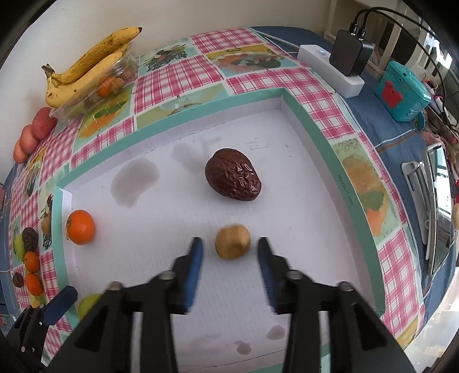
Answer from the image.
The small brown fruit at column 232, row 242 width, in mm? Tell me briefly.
Maybe 26 mm.
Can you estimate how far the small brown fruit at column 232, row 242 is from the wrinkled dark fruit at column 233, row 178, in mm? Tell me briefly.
Just about 45 mm.
